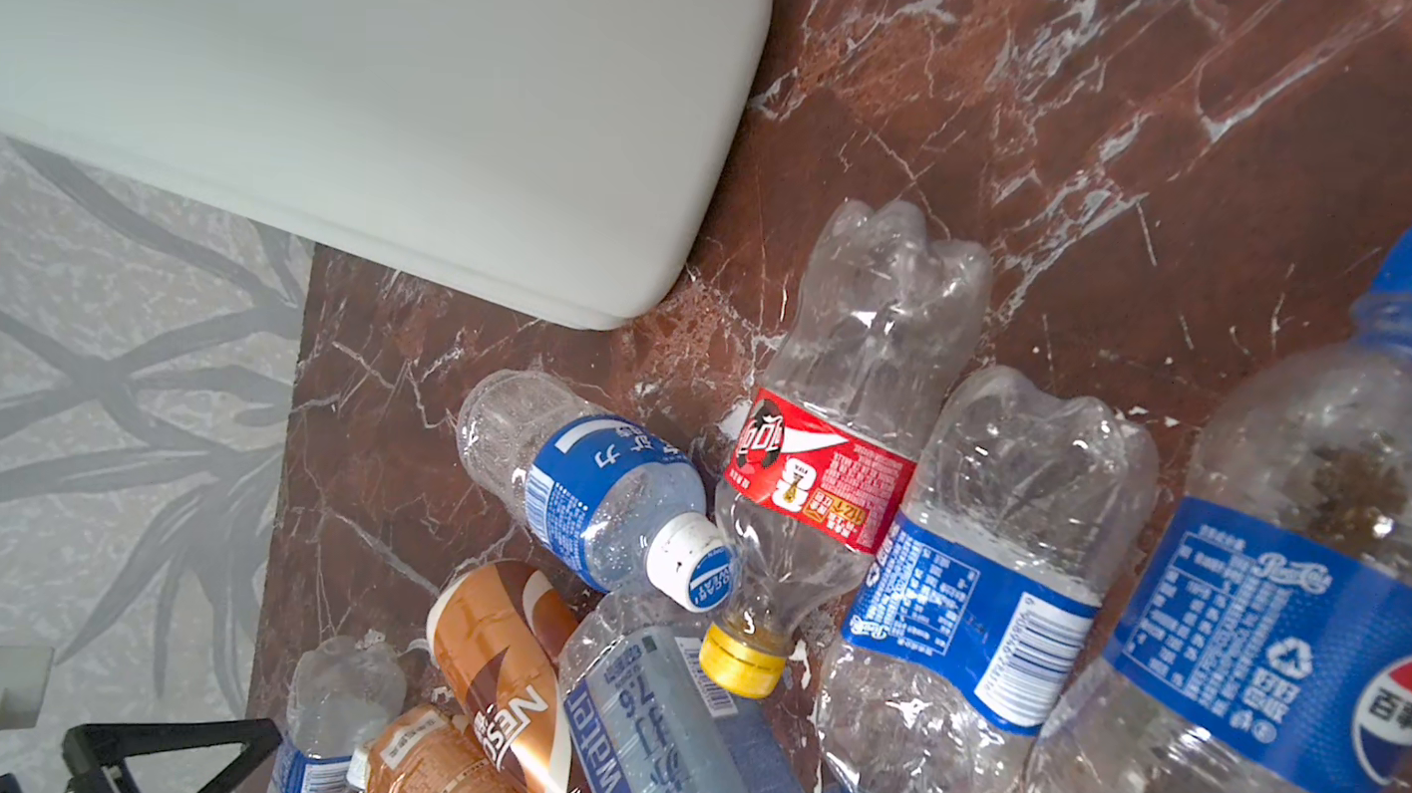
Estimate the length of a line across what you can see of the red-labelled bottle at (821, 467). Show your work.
Real size ≈ 15.5 cm
Edge pixels: (727, 690), (925, 223)
Size in the image = √((925 − 727)² + (690 − 223)²) = 507 px
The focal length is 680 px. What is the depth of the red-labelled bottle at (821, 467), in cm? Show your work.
Depth = focal length × real size / size in the image = 680 × 15.5 / 507 = 20.8 cm
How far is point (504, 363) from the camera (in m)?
0.43
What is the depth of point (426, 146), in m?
0.23
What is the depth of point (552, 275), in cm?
28.9
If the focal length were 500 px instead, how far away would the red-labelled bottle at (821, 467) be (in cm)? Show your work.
Depth = focal length × real size / size in the image = 500 × 15.5 / 507 = 15.3 cm
